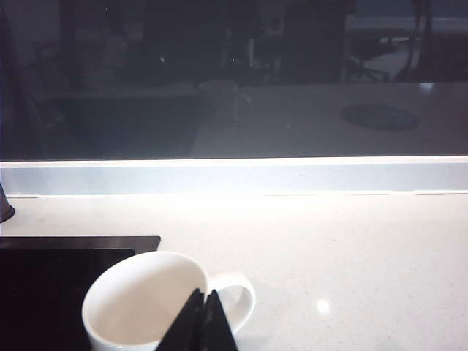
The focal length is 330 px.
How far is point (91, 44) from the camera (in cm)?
45.0
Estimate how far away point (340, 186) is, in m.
0.51
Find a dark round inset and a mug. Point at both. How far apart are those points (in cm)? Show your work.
Dark round inset: at (379, 117), depth ≈ 48.8 cm
Mug: at (132, 303), depth ≈ 26.2 cm
Offset across the image ≈ 34.3 cm
Depth offset = 48.8 − 26.2 = 22.6 cm
Total distance = √(offset across the image² + depth offset²) = √(34.3² + 22.6²) = 41.1 cm
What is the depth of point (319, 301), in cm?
33.3
